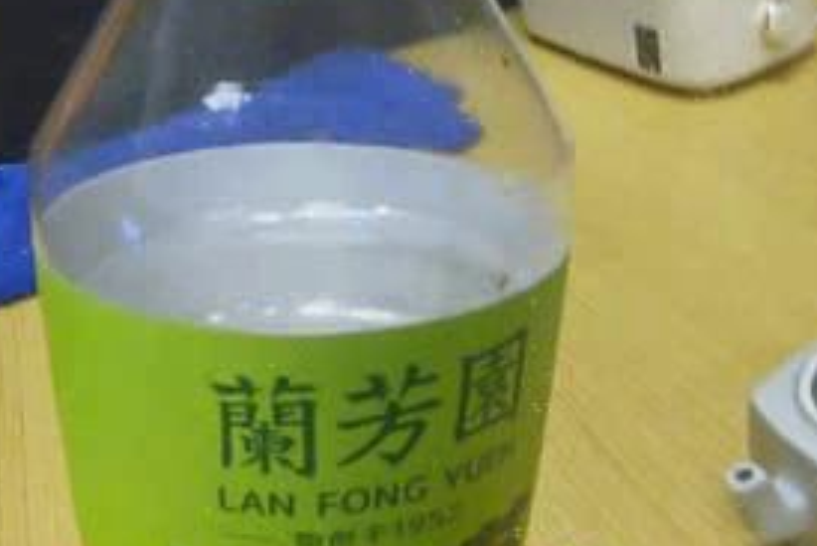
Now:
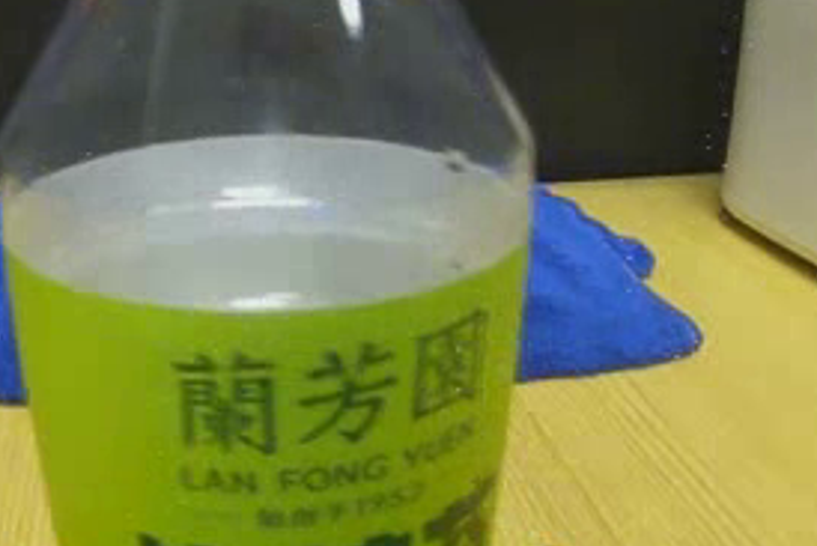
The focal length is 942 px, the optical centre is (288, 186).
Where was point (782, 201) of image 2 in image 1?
[554, 15]
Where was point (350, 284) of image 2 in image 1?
moved
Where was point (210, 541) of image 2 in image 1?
moved
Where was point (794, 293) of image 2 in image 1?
[575, 87]
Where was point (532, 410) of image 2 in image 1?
hidden
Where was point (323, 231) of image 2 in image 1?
moved
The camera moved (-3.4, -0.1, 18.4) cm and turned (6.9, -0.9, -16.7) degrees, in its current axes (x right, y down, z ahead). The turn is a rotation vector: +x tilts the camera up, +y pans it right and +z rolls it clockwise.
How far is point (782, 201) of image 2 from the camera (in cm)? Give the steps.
In image 1: (554, 15)
Lens distortion: too large to triangulate
Depth by eye ≈ 39.5 cm
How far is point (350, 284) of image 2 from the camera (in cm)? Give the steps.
In image 1: it moved, so can't triangulate
Depth by eye ≈ 8.0 cm
